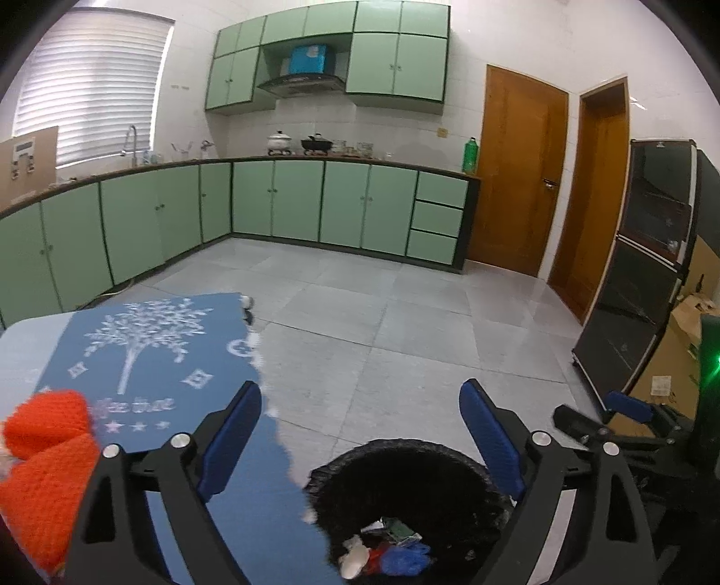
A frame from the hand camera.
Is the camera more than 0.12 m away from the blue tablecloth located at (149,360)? yes
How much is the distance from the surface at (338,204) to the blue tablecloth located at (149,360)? 2.01 m
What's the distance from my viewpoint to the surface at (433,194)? 1.85 m
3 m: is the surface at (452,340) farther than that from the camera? no
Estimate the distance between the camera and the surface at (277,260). 1.95 m
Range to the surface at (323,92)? 2.05 m
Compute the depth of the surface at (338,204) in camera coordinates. 2.06 m
